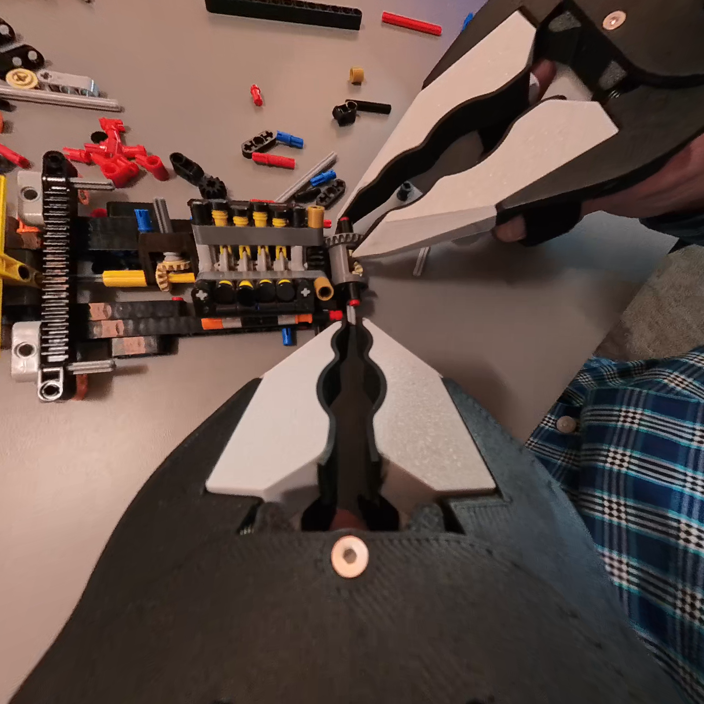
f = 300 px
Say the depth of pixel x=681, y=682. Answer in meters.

Relative to the camera, pixel x=681, y=682 sits at a depth of 0.090 m.

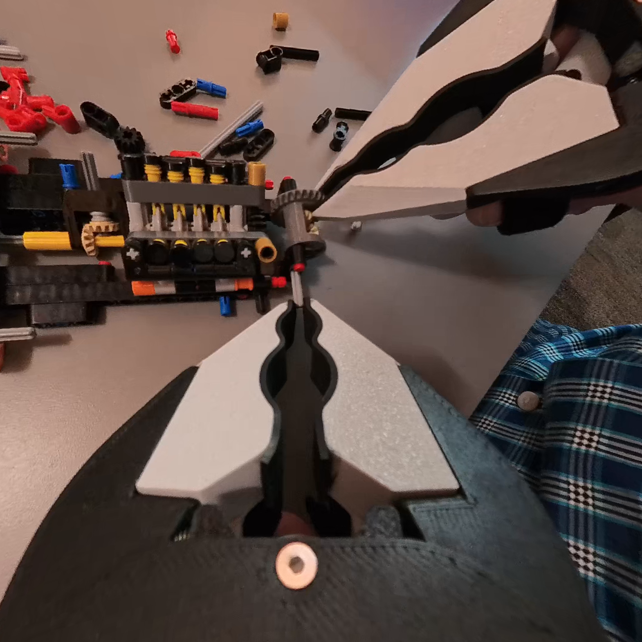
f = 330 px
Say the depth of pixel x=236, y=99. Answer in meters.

Relative to the camera, pixel x=236, y=99 sits at a depth of 0.190 m.

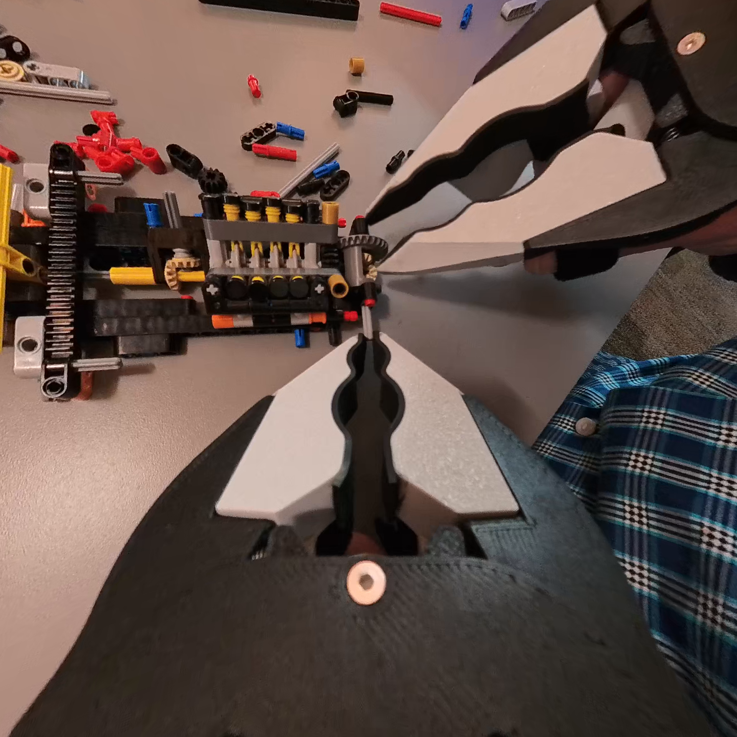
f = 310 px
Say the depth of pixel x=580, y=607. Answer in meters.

Relative to the camera, pixel x=580, y=607 sits at a depth of 0.050 m.

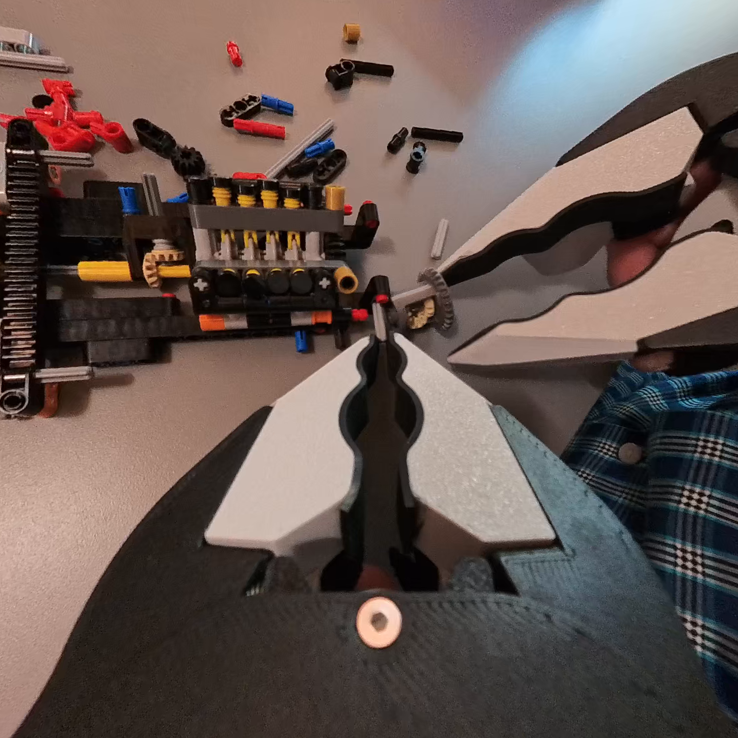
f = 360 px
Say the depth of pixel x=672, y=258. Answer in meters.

Relative to the camera, pixel x=672, y=258 sits at a depth of 0.109 m.

